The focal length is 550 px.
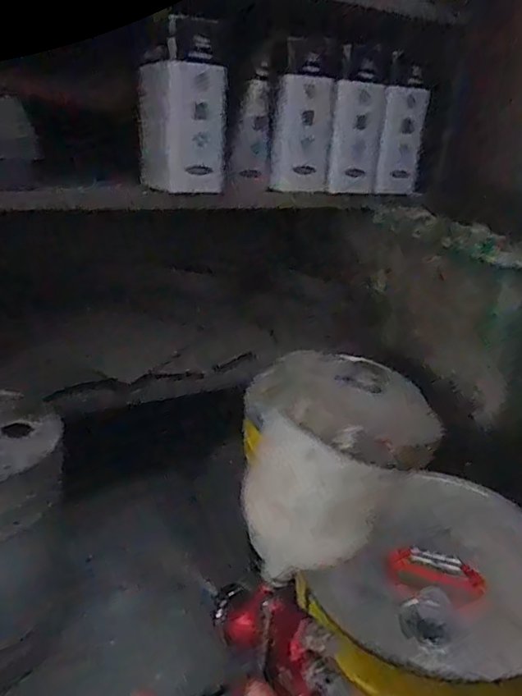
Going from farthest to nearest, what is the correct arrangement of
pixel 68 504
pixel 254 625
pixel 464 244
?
pixel 68 504
pixel 464 244
pixel 254 625

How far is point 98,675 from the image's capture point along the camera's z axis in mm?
820

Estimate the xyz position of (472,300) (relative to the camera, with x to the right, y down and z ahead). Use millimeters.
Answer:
(315, -70, 825)

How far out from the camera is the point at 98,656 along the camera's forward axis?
0.833 metres

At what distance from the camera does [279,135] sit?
1018 millimetres

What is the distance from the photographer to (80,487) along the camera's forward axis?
899 mm

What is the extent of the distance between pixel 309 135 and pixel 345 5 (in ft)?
0.696

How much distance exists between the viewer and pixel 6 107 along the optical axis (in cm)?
81.8

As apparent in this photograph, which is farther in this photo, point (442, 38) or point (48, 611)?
point (442, 38)

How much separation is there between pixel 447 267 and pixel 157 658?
2.477 feet

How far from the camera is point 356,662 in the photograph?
48.7cm

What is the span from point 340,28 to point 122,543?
3.075 feet

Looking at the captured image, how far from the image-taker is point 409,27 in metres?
1.039

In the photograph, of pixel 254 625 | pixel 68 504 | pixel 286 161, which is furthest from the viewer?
pixel 286 161

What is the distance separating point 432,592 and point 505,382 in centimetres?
42.8

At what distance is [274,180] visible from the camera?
1.052 meters

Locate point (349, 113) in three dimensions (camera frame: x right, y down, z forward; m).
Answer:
(0.162, -0.429, 1.013)

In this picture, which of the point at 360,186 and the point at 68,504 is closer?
the point at 68,504

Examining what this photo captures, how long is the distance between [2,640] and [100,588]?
5.95 inches

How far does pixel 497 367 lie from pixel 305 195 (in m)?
0.487

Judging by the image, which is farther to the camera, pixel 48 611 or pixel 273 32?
pixel 273 32

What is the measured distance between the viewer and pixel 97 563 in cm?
88.0

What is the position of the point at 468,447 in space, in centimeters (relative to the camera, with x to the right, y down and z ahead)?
(34.1, 16.4, 90.8)
